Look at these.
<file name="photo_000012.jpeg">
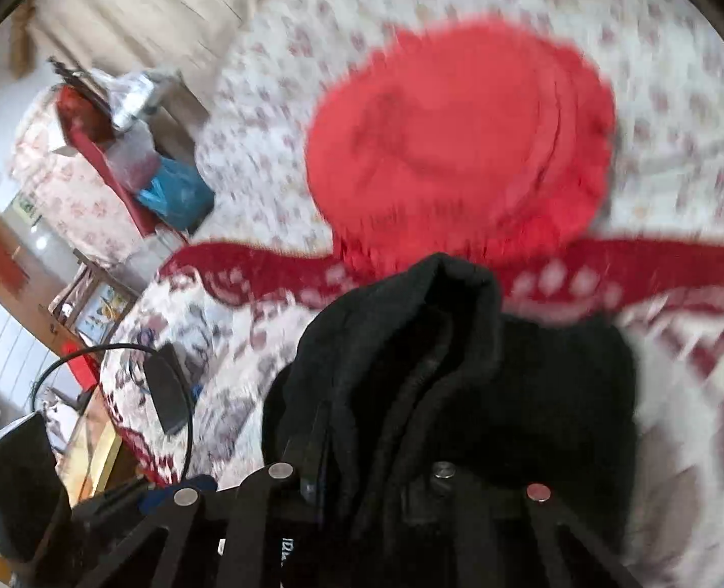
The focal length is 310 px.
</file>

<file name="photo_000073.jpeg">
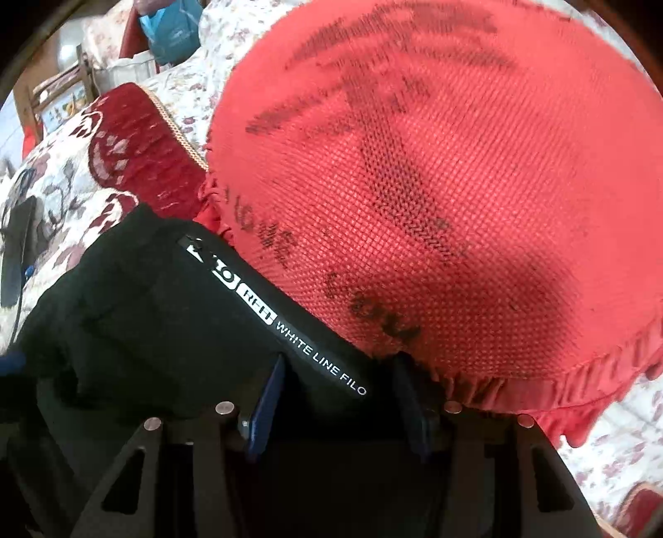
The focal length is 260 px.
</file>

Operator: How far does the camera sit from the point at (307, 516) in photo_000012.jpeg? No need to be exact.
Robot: Around 0.06 metres.
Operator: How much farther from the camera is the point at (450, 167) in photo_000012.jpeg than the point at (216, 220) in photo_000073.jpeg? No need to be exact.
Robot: 0.12 metres.
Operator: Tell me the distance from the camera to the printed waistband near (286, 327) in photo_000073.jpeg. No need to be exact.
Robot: Around 0.11 metres.
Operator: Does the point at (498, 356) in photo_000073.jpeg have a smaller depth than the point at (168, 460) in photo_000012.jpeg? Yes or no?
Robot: Yes.
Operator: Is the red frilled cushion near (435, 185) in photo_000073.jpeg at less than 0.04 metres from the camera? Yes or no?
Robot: No.
